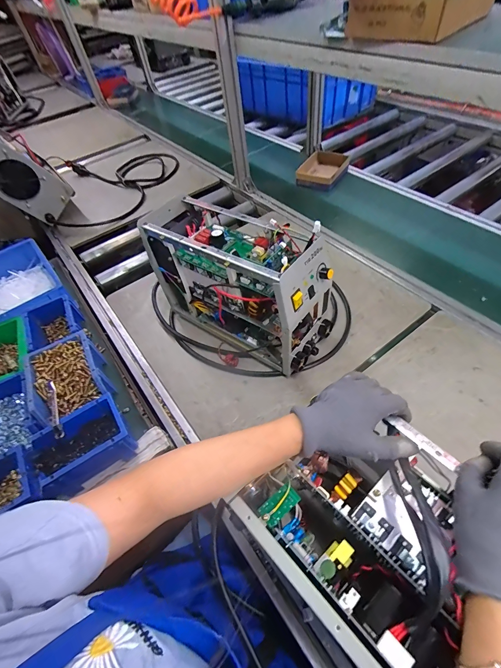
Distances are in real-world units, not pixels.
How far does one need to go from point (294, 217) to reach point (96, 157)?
1.113 m

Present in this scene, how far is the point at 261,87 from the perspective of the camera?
5.011 ft

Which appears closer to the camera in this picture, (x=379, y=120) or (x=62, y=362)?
(x=62, y=362)

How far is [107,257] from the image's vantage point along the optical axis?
1.047 m

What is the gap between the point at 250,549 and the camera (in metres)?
0.429

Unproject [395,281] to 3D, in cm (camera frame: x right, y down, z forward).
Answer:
(37.2, -12.6, 76.3)

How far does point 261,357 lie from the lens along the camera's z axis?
0.629 m

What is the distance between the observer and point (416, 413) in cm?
52.8

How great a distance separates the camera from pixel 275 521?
0.337 meters

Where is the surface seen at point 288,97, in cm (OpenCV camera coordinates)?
(17.7, -103.2, 143.6)

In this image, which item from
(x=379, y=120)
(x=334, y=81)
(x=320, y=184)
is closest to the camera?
(x=320, y=184)

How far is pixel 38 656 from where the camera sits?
6.46 inches

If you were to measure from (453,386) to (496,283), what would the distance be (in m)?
0.342

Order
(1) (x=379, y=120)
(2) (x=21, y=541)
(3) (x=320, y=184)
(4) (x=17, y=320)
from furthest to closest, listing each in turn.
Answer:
(1) (x=379, y=120) > (3) (x=320, y=184) > (4) (x=17, y=320) > (2) (x=21, y=541)

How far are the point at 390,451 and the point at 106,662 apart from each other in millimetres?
293

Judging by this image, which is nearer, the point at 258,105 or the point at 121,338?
the point at 121,338

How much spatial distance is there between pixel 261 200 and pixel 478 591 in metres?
1.099

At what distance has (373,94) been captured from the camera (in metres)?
1.477

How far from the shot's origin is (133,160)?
4.725 ft

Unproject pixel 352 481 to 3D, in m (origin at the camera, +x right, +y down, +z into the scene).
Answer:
(0.128, 0.185, 0.347)

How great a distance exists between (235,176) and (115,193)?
0.500 metres

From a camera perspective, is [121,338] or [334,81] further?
[334,81]

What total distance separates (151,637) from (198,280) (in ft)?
1.782
